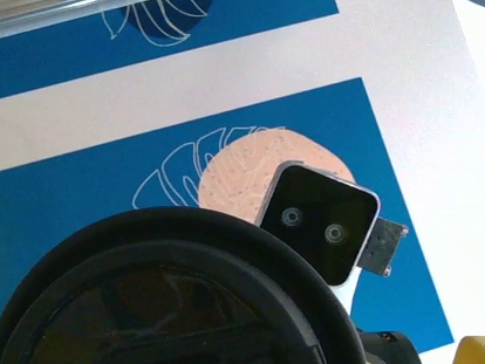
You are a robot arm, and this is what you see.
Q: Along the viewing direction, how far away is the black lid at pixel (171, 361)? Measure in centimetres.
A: 8.3 centimetres
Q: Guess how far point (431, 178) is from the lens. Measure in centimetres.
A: 69.9 centimetres
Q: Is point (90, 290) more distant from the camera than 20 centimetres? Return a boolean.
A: False
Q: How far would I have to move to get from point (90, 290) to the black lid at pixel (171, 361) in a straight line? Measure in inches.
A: 0.8 inches
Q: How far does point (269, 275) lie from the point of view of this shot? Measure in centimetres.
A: 9.5 centimetres
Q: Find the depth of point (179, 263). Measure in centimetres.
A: 8.7 centimetres
